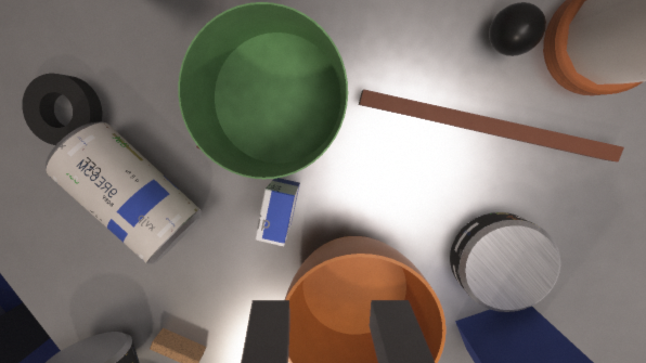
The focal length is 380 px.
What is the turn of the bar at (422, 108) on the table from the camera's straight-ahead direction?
81 degrees.
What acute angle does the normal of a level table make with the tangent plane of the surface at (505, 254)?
90 degrees.
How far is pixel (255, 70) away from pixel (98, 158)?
0.153 meters.
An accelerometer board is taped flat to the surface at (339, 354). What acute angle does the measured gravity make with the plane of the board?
11 degrees.
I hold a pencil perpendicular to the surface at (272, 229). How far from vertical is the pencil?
0 degrees.
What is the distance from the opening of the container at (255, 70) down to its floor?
0.081 meters.
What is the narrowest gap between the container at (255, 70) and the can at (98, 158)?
0.058 meters.
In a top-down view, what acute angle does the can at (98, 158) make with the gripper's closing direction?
44 degrees.
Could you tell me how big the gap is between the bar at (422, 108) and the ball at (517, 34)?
0.050 meters.
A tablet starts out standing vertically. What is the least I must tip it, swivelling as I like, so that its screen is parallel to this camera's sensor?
81 degrees.
